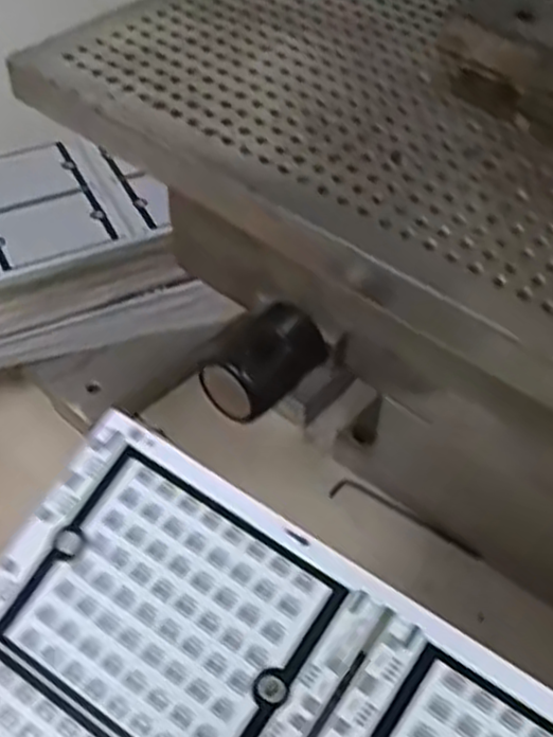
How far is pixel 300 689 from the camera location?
0.166 m

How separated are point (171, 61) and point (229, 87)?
3.4 cm

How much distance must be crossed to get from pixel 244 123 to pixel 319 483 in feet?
0.656

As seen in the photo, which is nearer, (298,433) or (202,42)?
(202,42)

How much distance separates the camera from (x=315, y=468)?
46.8 centimetres

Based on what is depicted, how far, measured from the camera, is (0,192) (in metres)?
0.491

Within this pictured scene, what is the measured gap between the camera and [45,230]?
46.7 cm

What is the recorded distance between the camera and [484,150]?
1.148ft

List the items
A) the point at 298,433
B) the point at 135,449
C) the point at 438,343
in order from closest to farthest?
the point at 135,449 < the point at 438,343 < the point at 298,433

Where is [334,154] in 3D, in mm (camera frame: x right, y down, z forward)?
(24, -88, 344)

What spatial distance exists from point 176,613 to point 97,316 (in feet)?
1.089

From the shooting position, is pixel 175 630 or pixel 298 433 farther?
pixel 298 433

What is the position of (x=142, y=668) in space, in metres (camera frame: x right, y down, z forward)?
(-0.029, 0.065, 0.174)

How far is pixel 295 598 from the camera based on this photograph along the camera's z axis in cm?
17.3

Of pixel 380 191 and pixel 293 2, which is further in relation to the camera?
pixel 293 2

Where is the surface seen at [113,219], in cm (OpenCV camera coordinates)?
(-9.1, -8.3, 47.1)

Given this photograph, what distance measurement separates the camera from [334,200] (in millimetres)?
322

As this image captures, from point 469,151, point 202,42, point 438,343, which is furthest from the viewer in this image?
point 202,42

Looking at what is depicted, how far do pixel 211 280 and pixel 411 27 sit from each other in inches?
6.89

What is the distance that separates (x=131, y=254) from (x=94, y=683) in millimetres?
325

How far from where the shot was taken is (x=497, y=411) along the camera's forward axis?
300 mm

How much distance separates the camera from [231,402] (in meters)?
0.323

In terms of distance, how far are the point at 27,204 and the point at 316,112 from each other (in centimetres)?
19.8
